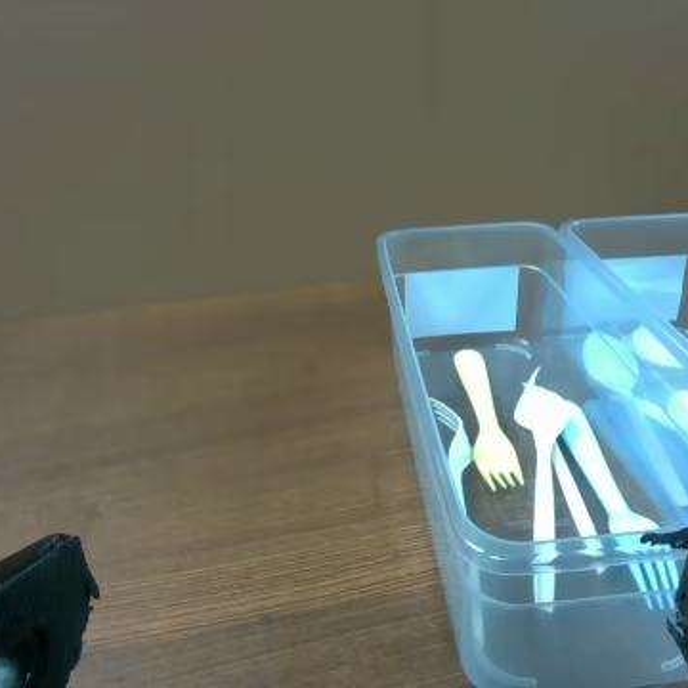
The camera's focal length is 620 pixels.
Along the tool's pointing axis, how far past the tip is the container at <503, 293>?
15.2 in.
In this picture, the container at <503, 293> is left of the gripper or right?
Right.
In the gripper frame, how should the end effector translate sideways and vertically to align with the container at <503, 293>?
Right 3.6 in / down 4.2 in.
